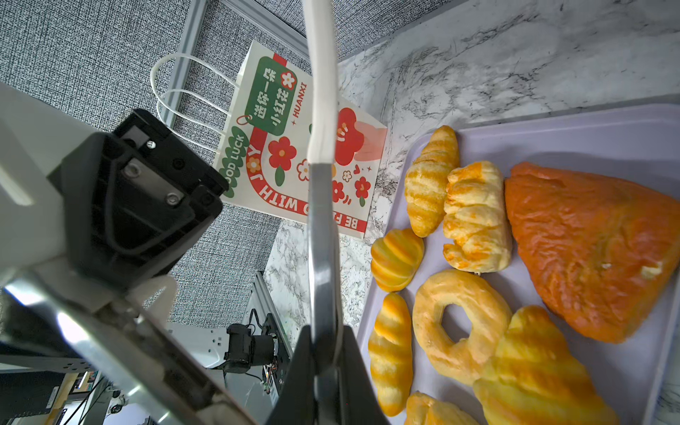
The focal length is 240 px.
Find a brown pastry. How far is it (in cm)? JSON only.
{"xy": [596, 229], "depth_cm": 17.1}
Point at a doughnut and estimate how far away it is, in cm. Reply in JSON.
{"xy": [459, 359], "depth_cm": 23.7}
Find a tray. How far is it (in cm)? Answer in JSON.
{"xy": [589, 143], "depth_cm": 21.5}
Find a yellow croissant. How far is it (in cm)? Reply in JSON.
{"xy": [437, 160], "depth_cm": 30.2}
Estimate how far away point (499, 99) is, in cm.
29.7
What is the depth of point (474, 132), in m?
0.304
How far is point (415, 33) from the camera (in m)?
0.462
